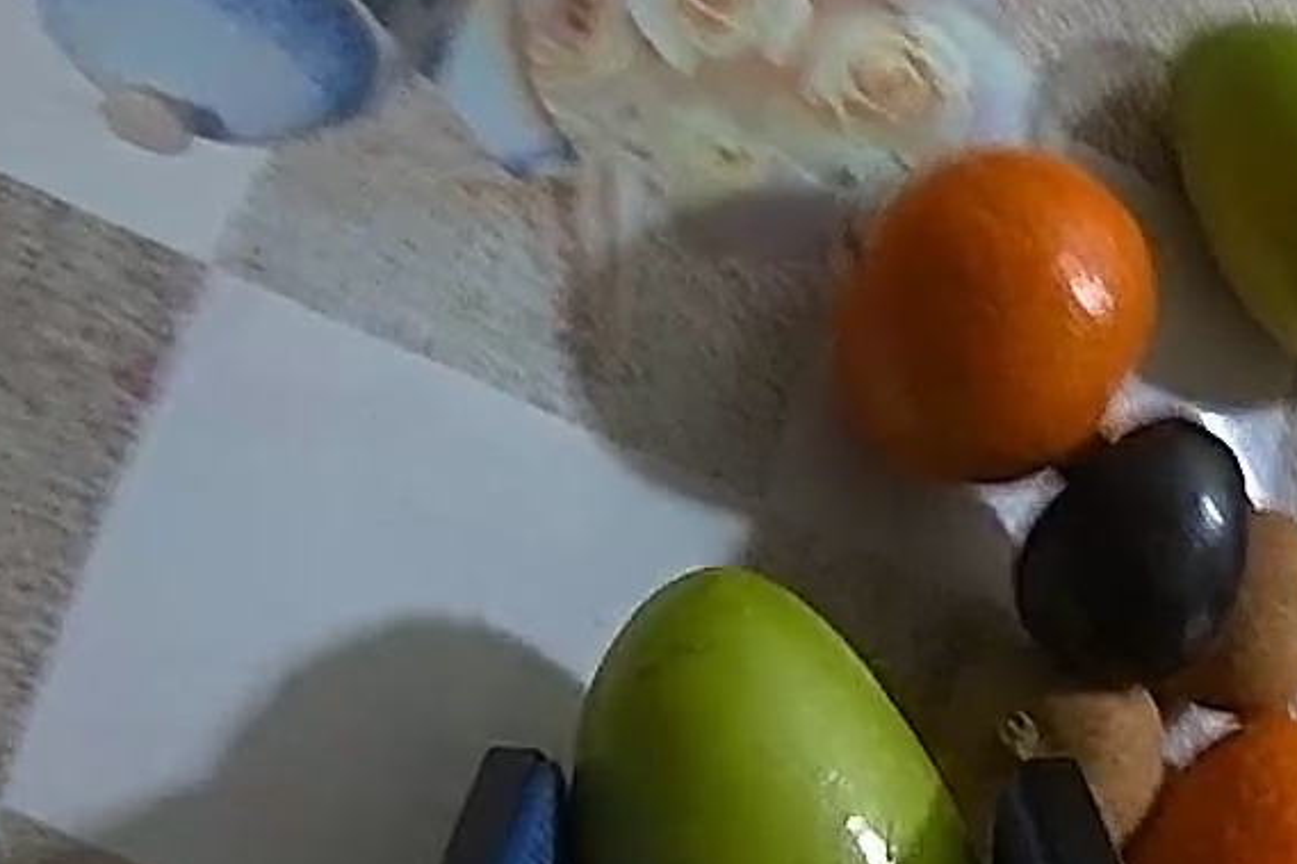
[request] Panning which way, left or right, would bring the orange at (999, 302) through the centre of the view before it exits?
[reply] right
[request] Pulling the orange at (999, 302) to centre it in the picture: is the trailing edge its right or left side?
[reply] right
